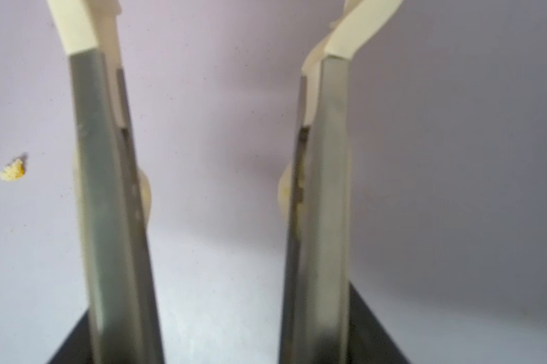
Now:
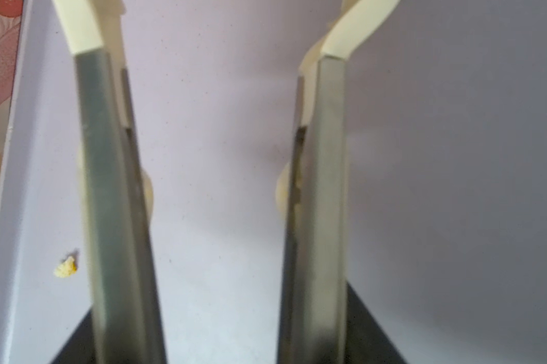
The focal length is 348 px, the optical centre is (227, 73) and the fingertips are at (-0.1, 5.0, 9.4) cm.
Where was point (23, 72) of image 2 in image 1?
out of view
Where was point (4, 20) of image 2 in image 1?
out of view
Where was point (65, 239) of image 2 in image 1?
[13, 144]
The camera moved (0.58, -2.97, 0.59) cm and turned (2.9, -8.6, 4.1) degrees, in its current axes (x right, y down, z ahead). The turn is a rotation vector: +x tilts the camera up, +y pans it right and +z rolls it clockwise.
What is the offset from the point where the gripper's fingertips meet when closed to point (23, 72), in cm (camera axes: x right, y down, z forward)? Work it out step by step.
Match in image 1: out of view, so can't triangulate
Depth by eye ≈ 17.9 cm
Right of the camera = (x − centre x) × depth ÷ focal length = (23 − 227) × 17.9 ÷ 348 = -10.5 cm
Down from the camera = (y − centre y) × depth ÷ focal length = (72 − 73) × 17.9 ÷ 348 = -0.1 cm
From the fingertips = (right, down, depth) − fingertips = (-10.5, -0.1, 17.9) − (-0.1, 5.0, 9.4) = (-10.4, -5.1, 8.5) cm
Between the fingers? no
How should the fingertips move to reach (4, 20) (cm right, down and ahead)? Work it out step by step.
Match in image 1: out of view, so can't triangulate
Depth by eye ≈ 19.4 cm
Right of the camera ≈ -12.5 cm
Down from the camera ≈ -2.8 cm
From the fingertips = (right, down, depth) − fingertips = (-12.5, -2.8, 19.4) − (-0.1, 5.0, 9.4) = (-12.4, -7.8, 10.0) cm
Between the fingers? no
